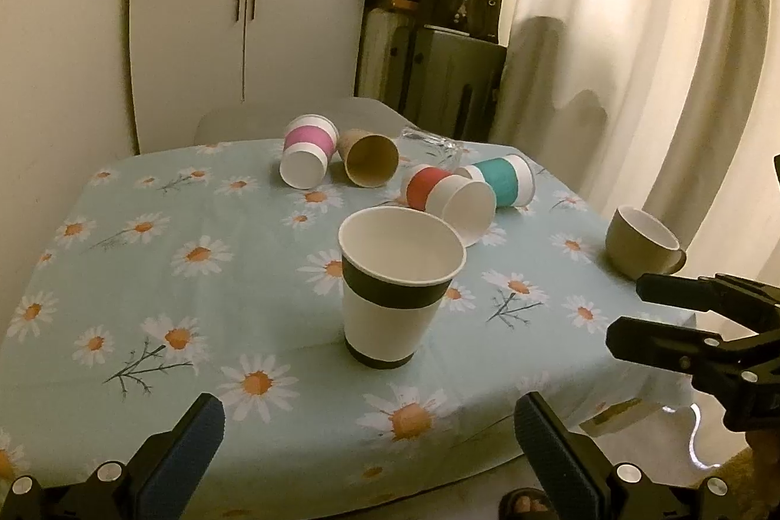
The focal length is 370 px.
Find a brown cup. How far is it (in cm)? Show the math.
Position in the image: (368, 156)
Edge pixels: (342, 158), (398, 158)
Apparent size = 398 - 342 = 56 px
Physical size ≈ 7.0 cm
Depth = focal length × physical size / apparent size = 370 × 7.0 / 56 = 46.2 cm
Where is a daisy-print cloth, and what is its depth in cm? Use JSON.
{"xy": [164, 267], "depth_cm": 29.5}
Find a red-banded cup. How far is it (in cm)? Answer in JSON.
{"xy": [450, 199], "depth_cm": 32.7}
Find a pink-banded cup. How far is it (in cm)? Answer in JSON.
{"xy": [306, 151], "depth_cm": 38.7}
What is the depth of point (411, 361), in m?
0.256
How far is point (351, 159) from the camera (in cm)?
43.0
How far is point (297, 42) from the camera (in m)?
1.231
